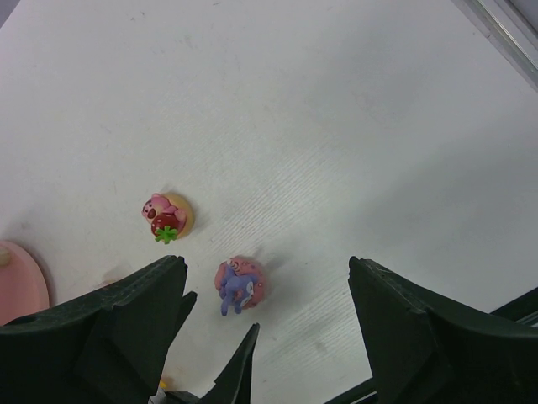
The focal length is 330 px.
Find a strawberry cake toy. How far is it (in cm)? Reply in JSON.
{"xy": [169, 214], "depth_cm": 39.0}
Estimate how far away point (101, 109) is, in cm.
45.6
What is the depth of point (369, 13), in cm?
34.5
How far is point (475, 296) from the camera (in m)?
0.33
